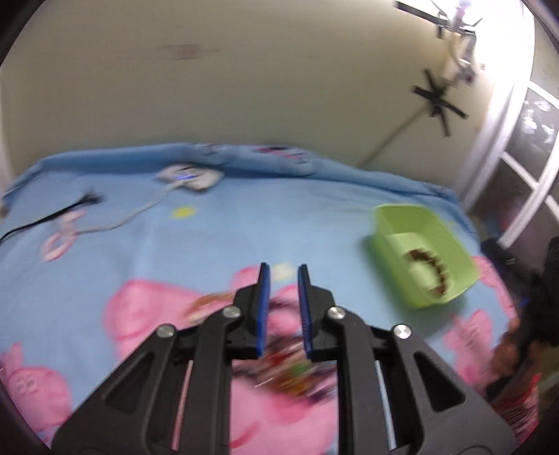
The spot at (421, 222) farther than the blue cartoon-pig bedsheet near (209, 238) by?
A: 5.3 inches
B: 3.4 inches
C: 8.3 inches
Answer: B
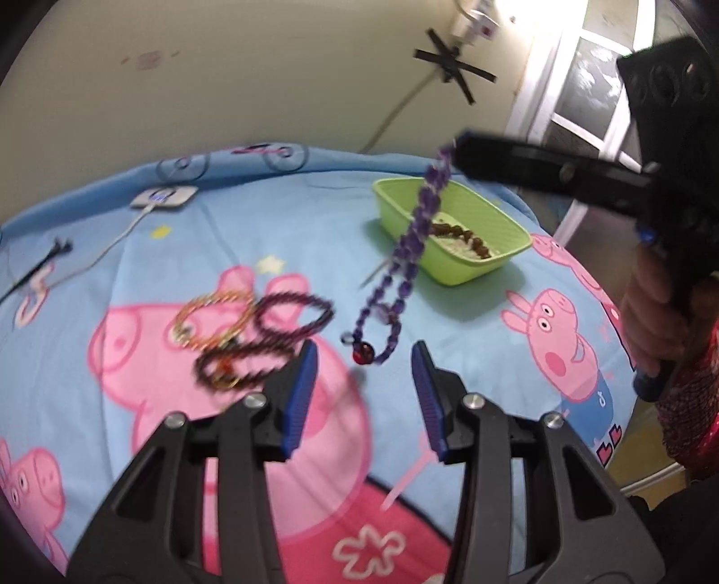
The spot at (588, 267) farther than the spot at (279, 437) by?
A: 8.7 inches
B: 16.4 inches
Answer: B
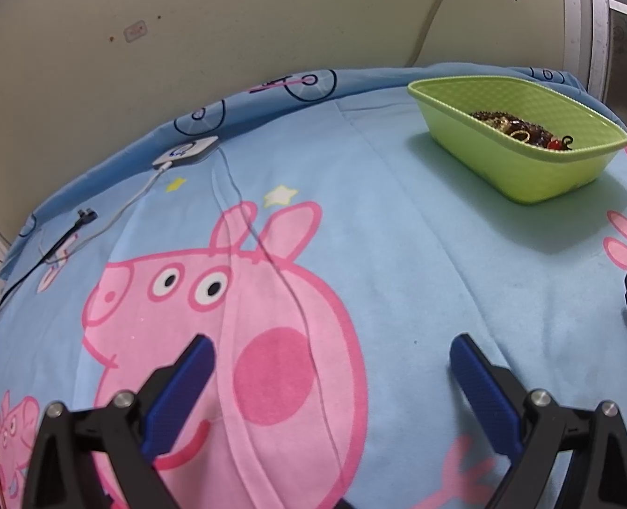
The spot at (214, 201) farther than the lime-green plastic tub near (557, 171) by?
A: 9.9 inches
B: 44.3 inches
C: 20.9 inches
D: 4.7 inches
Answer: D
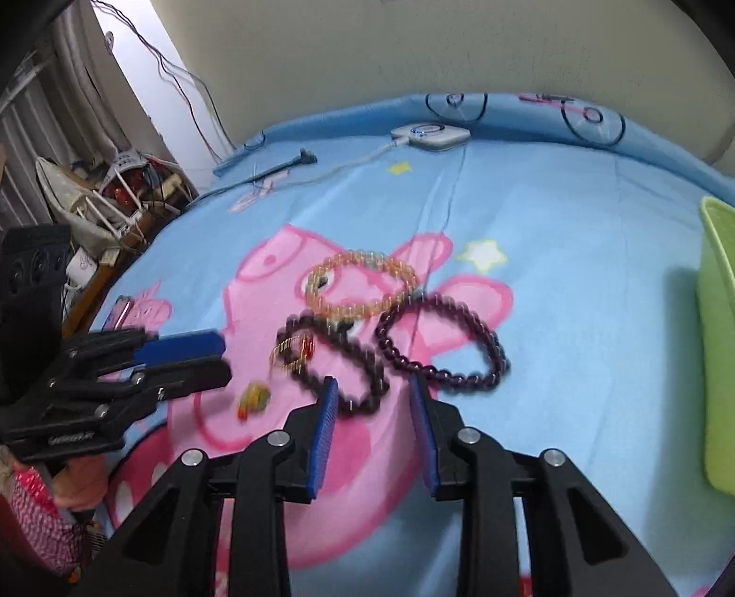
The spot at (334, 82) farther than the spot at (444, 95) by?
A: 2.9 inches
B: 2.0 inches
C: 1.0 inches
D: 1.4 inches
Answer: A
